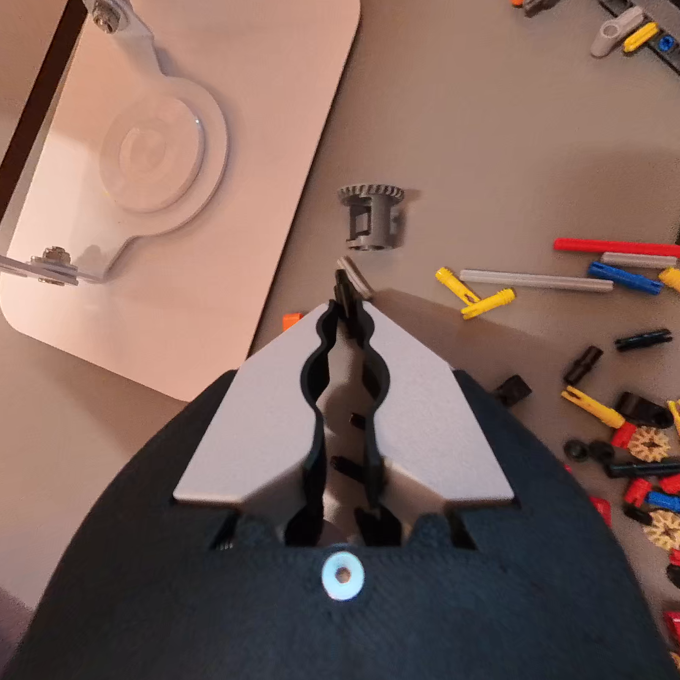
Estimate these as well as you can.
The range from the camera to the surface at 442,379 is 9.1 centimetres.
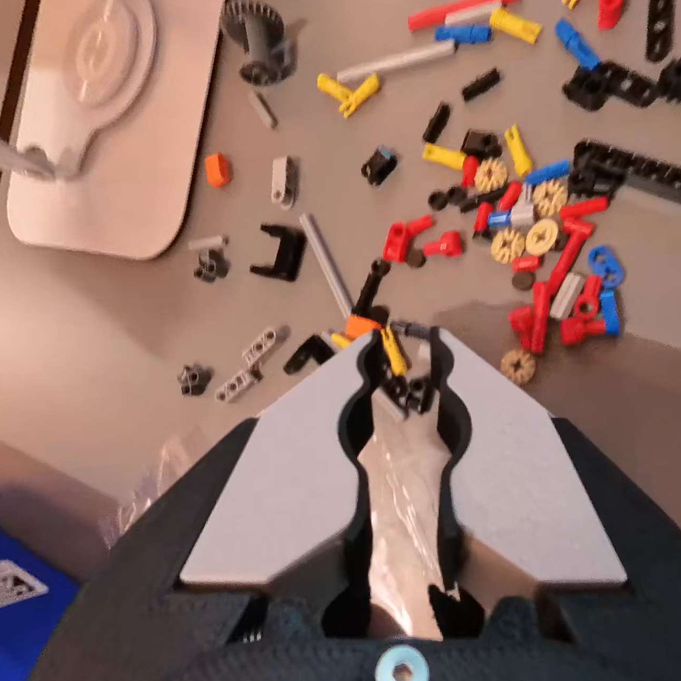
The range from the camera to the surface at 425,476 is 16.7 centimetres.
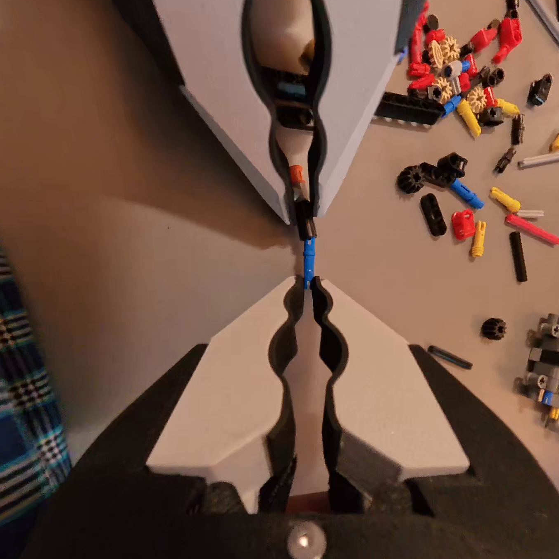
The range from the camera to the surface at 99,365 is 13.2 centimetres.
